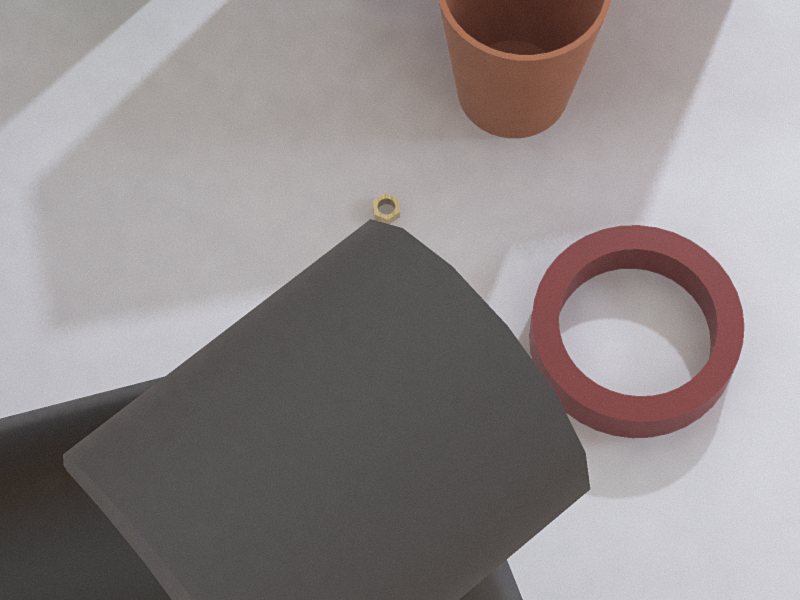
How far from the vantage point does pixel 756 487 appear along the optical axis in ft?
3.18

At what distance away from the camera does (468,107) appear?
3.380ft

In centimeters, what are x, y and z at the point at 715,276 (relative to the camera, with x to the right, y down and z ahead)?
(15.2, -1.1, 98.6)

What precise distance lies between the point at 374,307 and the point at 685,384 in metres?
0.43

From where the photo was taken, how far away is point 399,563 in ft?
1.81

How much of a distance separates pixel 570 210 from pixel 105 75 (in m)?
0.25

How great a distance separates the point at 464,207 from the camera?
3.368ft

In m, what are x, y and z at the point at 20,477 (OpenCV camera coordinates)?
(-0.113, 0.053, 0.607)

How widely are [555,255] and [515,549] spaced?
0.45m

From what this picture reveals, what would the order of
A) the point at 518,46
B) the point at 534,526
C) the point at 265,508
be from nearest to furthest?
1. the point at 265,508
2. the point at 534,526
3. the point at 518,46

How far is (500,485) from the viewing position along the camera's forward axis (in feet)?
1.84

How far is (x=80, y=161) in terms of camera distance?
1.04 m

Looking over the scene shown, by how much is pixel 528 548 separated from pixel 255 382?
0.43 meters

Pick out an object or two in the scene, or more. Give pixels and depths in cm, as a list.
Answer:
- nut [389, 201]: 102.4 cm

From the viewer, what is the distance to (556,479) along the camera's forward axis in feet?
1.87

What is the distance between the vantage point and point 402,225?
3.356ft

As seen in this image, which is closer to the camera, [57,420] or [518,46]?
[57,420]

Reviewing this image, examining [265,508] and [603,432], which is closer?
[265,508]
